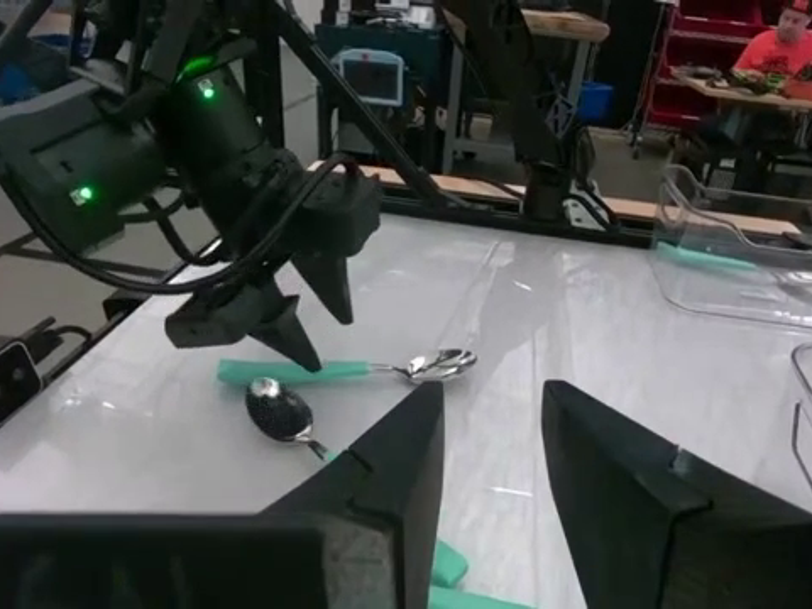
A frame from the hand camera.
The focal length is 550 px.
How much do the fingers need to go left or right to get in line with the teal-green handle at (x=239, y=373)? Measure in cm. Roughly is fine. Count right as positive.

-16

how far ahead along the gripper direction is the teal-green handle at (x=239, y=373)
Measure in cm. Roughly is fine.

26

